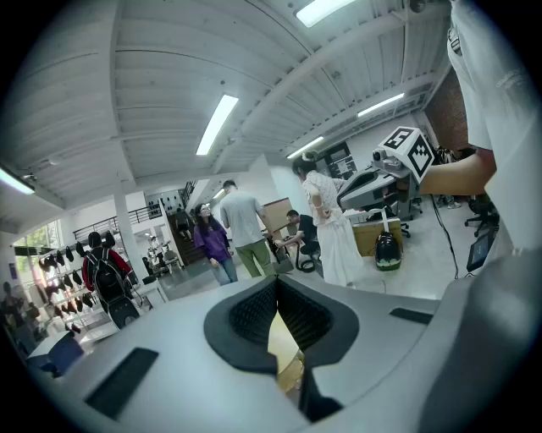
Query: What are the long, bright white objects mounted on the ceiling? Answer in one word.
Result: Lights
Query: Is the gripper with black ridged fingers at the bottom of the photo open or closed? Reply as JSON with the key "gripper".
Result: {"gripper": "open"}
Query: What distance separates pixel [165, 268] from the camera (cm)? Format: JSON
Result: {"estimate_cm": 358}
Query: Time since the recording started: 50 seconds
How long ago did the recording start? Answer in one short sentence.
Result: The recording started 50 seconds ago.
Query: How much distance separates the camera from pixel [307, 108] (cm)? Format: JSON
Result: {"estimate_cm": 213}
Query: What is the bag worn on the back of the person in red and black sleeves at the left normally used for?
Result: It is normally used for carrying belongings on one's back.
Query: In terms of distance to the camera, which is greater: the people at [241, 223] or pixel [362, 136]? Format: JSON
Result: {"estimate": "pixel [362, 136]"}
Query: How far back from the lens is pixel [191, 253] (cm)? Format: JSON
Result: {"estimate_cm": 430}
